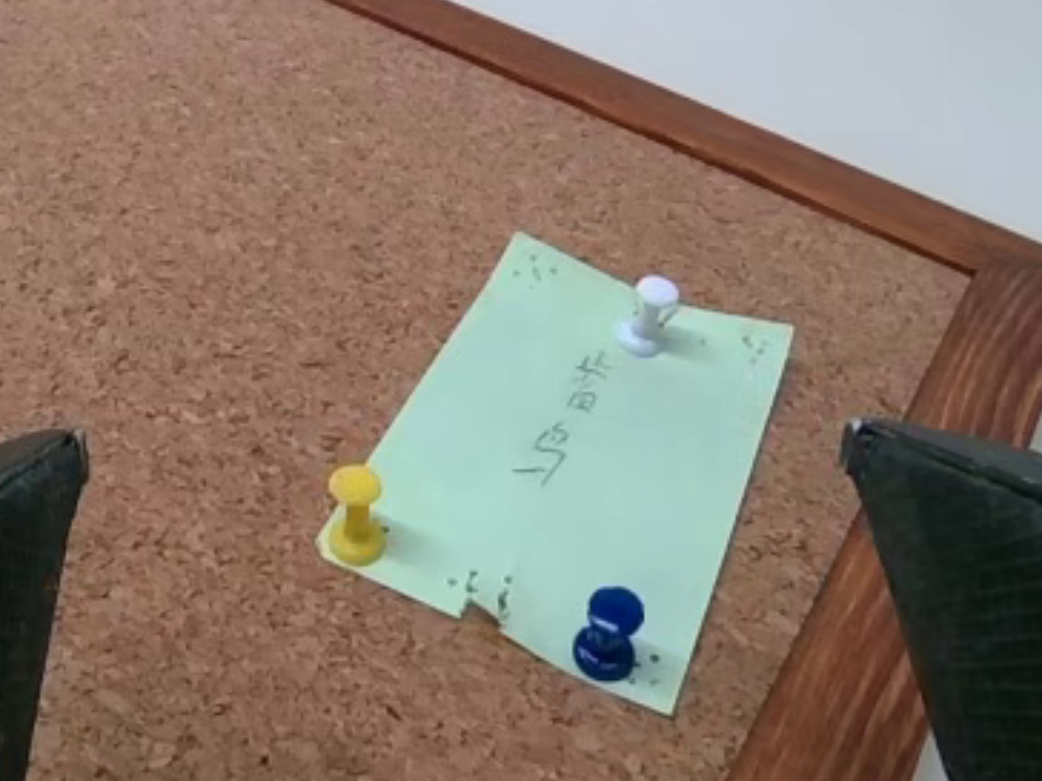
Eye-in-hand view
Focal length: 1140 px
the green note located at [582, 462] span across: 5.0cm
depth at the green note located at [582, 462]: 16.5cm
